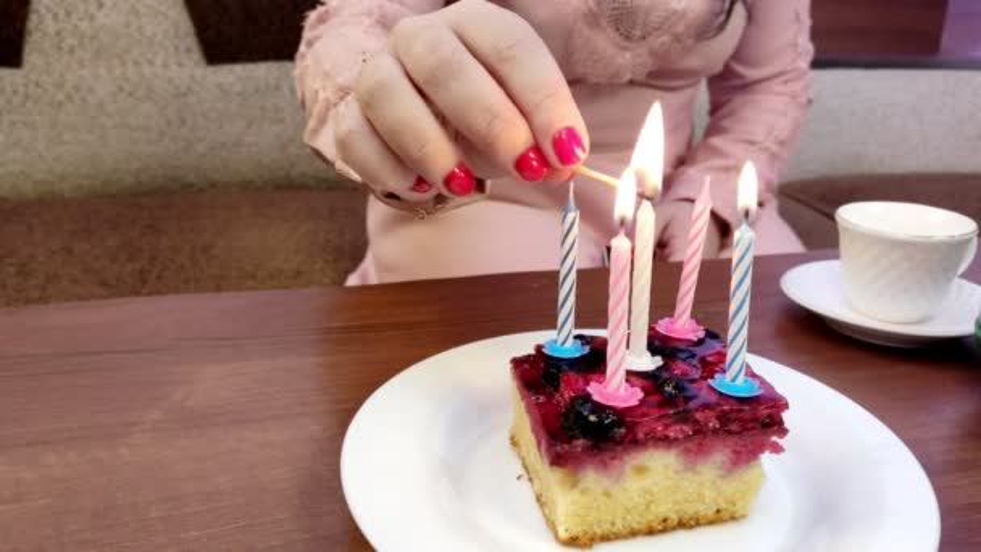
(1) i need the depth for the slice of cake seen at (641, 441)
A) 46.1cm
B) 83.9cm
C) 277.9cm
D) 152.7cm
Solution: A
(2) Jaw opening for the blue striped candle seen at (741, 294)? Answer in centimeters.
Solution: 0.7cm
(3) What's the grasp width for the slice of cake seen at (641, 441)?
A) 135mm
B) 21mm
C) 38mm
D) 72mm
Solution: D
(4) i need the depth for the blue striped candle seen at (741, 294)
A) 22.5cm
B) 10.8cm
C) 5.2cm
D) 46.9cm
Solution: D
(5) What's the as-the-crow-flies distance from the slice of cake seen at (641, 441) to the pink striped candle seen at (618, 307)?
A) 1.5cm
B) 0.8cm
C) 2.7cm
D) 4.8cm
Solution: D
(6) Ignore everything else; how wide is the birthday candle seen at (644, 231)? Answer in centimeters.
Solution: 0.7cm
